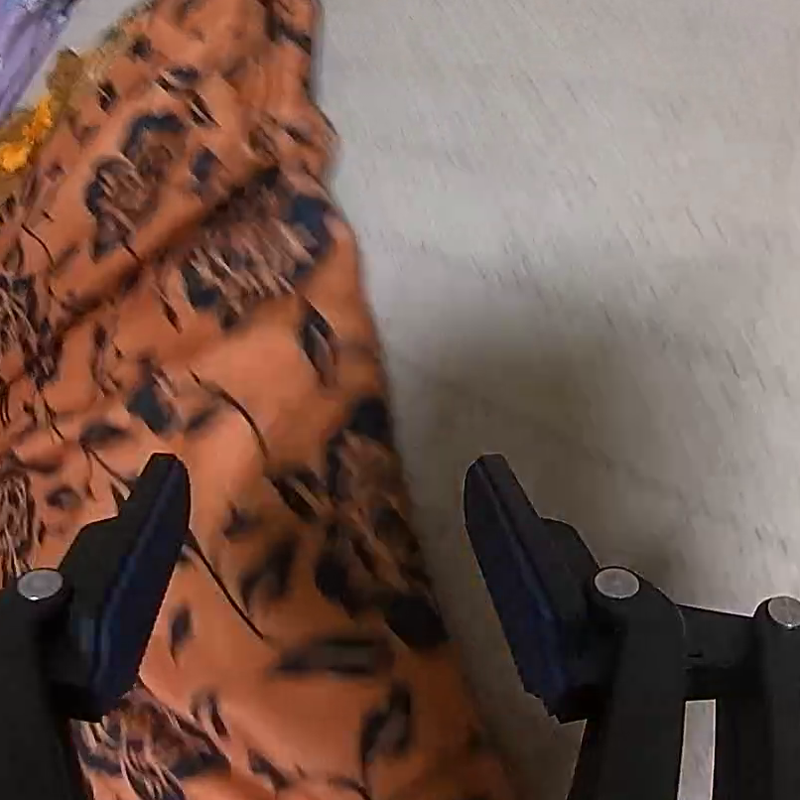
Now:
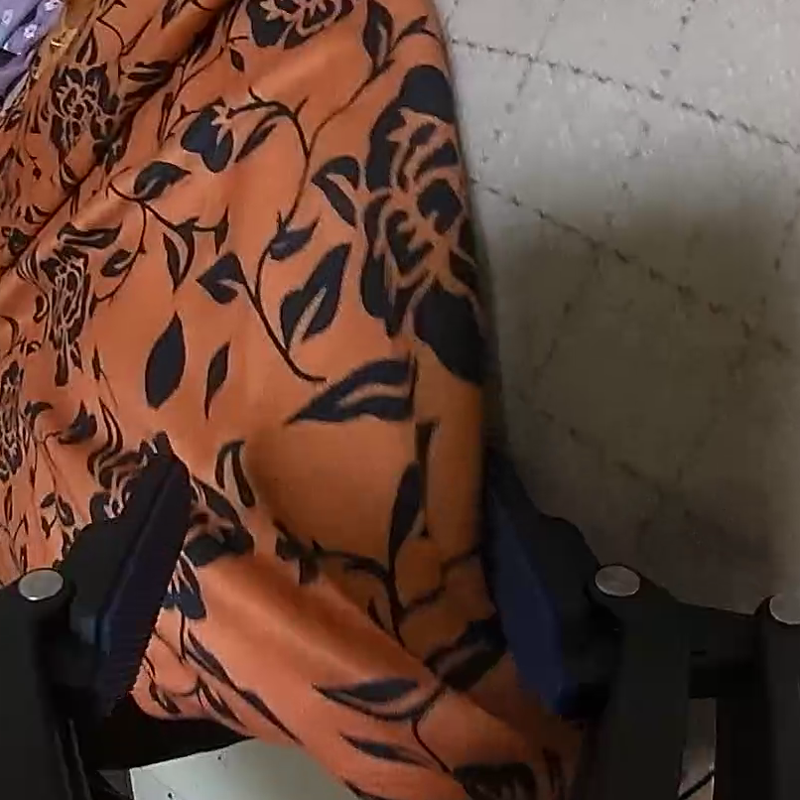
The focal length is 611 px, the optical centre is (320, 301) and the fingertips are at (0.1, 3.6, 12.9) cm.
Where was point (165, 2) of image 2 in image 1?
[94, 227]
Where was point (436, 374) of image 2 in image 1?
[398, 649]
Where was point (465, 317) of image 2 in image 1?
[420, 606]
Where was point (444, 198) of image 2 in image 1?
[392, 521]
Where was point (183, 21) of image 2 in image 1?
[115, 264]
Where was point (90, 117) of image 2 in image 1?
[19, 330]
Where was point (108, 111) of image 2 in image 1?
[38, 330]
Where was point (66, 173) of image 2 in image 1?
out of view
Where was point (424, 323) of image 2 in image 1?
[383, 612]
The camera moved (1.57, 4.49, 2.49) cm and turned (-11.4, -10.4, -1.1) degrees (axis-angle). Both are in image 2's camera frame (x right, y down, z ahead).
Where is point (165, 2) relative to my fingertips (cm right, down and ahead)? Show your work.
Match in image 1: (94, 227)
Lens distortion: too large to triangulate
Depth by eye ~ 25.2 cm
Right of the camera ~ -7.2 cm
Down from the camera ~ -13.8 cm
Offset = (right, down, depth) - fingertips = (-7.2, -13.8, 25.2) - (0.1, 3.6, 12.9) = (-7.3, -17.4, 12.3) cm
Between the fingers? no
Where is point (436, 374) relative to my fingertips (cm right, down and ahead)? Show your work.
Match in image 1: (398, 649)
Lens distortion: too large to triangulate
Depth by eye ~ 11.8 cm
Right of the camera = (x - centre x) * depth / focal length = (436 - 320) * 11.8 / 611 = 2.2 cm
Down from the camera = (y - centre y) * depth / focal length = (374 - 301) * 11.8 / 611 = 1.4 cm
Offset = (right, down, depth) - fingertips = (2.2, 1.4, 11.8) - (0.1, 3.6, 12.9) = (2.1, -2.2, -1.1) cm
Between the fingers? no
